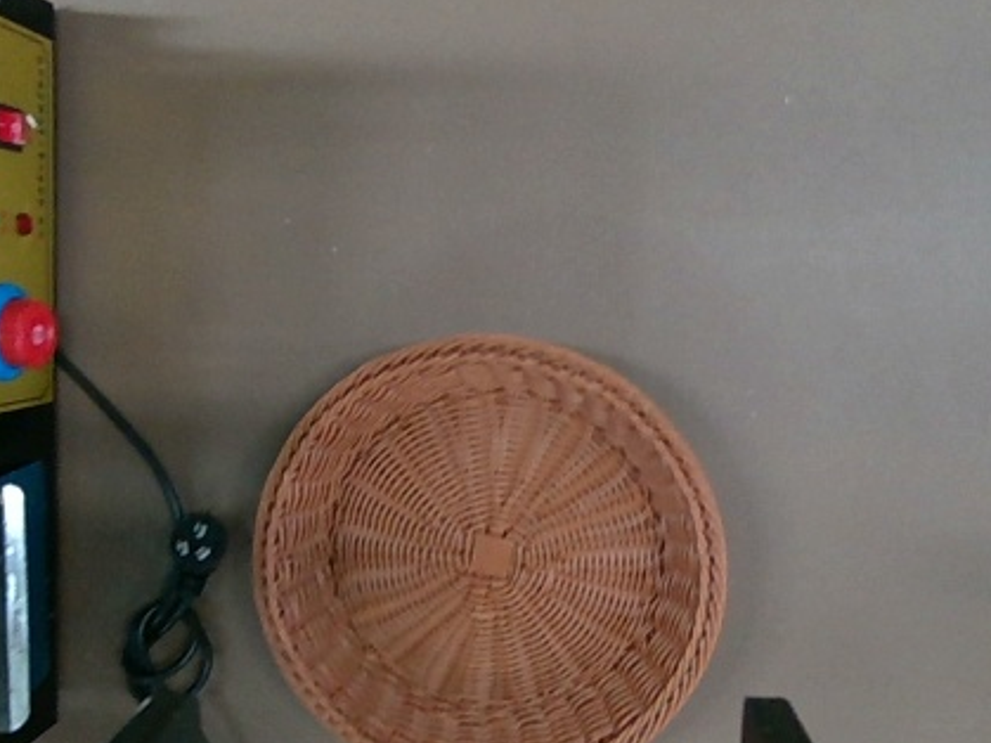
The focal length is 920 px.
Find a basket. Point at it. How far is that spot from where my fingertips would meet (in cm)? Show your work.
Where the fingertips would meet: pixel (480, 708), depth ≈ 16.3 cm
Basket: pixel (490, 543), depth ≈ 60.0 cm
Forward = object depth - fingertip depth = 60.0 - 16.3 = 43.7 cm
Right of the fingertips ≈ -2.5 cm
Down from the fingertips ≈ 3.1 cm
Total distance = √(forward² + right² + down²) = √(43.7² + (-2.5)² + 3.1²) = 43.9 cm
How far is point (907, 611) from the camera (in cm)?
60.7
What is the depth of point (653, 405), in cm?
53.9
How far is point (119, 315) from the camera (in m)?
0.610
